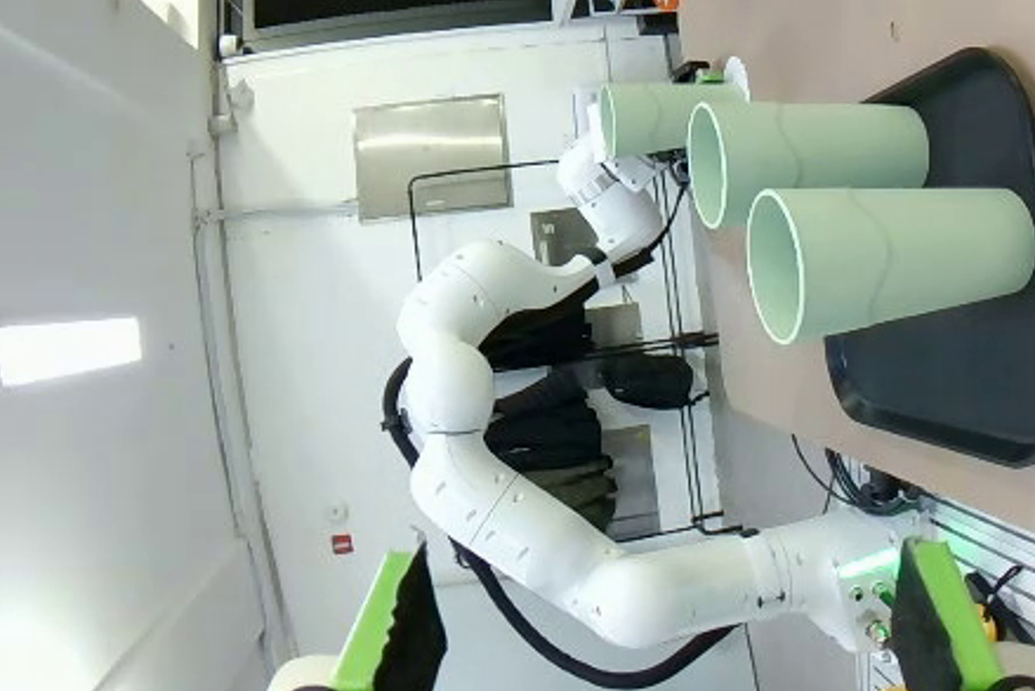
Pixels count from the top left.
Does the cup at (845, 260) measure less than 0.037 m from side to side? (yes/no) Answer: No.
